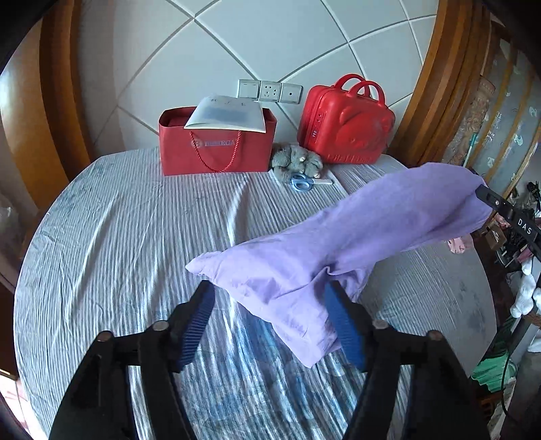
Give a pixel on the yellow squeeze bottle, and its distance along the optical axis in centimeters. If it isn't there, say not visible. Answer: not visible
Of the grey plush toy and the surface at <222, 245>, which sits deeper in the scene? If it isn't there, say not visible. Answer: the grey plush toy
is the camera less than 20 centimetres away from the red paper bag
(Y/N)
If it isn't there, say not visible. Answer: N
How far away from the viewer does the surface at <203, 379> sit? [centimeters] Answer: 23.0 centimetres
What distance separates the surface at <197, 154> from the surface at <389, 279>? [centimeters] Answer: 50.5 centimetres
